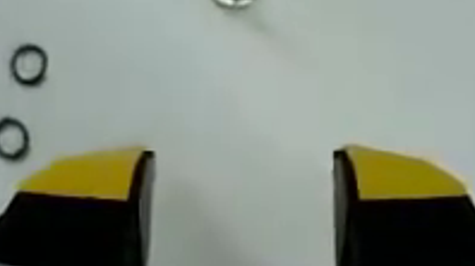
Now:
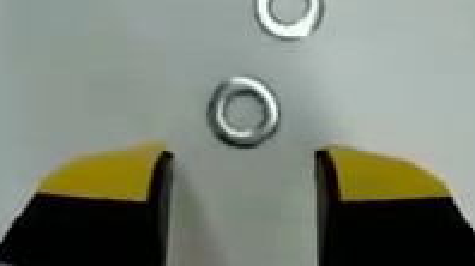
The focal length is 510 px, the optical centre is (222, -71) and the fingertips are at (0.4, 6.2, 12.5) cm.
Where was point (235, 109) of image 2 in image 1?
[6, 139]
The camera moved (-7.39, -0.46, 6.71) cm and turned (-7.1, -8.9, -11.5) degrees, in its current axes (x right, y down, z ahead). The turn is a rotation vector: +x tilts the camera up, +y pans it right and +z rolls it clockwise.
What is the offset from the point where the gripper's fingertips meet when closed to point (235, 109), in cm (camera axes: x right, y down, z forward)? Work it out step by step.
Match in image 1: (6, 139)
Lens distortion: too large to triangulate
Estimated depth: about 13.3 cm
Right of the camera: about 0.4 cm
Down from the camera: about 4.9 cm
From the fingertips = (right, down, depth) - fingertips = (0.4, 4.9, 13.3) - (0.4, 6.2, 12.5) = (0.0, -1.3, 0.8) cm
Between the fingers? maybe
